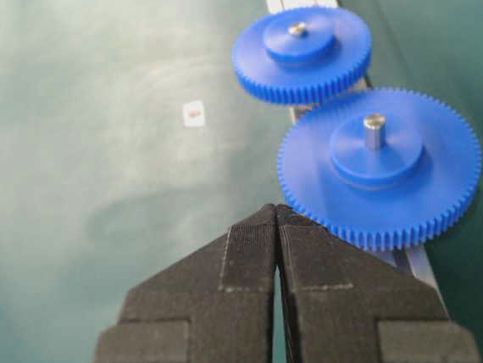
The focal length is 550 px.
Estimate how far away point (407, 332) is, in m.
0.080
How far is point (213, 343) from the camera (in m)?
0.078
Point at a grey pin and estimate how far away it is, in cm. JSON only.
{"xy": [373, 132], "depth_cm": 31.1}
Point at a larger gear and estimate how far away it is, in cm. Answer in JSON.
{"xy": [379, 166], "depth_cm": 31.5}
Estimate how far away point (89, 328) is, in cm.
35.0
